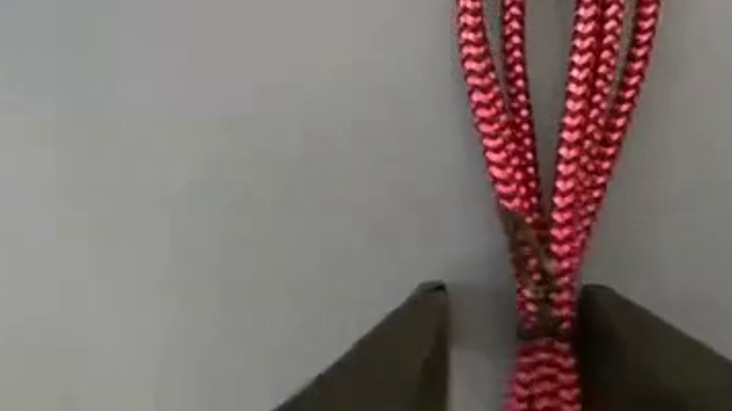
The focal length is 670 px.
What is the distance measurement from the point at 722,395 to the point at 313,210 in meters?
0.07

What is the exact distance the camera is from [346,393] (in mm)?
68

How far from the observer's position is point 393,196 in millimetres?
114

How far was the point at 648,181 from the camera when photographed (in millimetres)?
110

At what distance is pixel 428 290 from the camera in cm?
10.1

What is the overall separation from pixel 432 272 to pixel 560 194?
0.03 metres

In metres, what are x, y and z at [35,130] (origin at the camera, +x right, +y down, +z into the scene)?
(-0.055, -0.013, 0.120)

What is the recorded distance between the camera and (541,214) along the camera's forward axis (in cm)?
9.8

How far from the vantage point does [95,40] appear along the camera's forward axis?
119 millimetres

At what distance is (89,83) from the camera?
0.12m

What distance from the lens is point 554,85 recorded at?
0.342ft

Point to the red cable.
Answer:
(552, 128)

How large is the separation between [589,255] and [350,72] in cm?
5.2

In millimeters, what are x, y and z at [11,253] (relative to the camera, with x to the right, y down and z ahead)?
(-59, 8, 121)

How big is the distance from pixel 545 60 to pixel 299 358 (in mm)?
65
